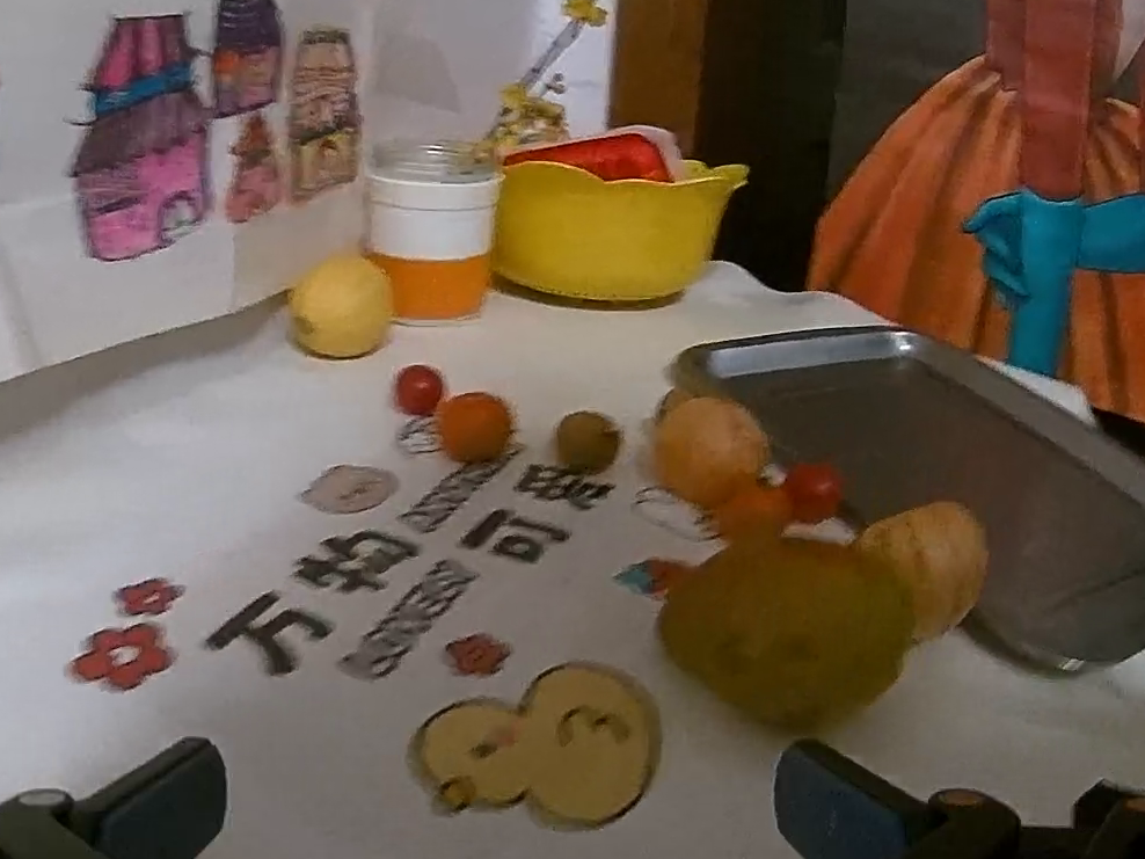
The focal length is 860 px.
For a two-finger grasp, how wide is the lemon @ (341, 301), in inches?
2.1
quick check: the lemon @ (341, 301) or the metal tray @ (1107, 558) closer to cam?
metal tray
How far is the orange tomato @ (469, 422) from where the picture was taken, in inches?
13.8
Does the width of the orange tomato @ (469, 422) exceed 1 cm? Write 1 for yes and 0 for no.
1
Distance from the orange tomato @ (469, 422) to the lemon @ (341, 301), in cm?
13.1
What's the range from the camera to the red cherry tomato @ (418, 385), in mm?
392
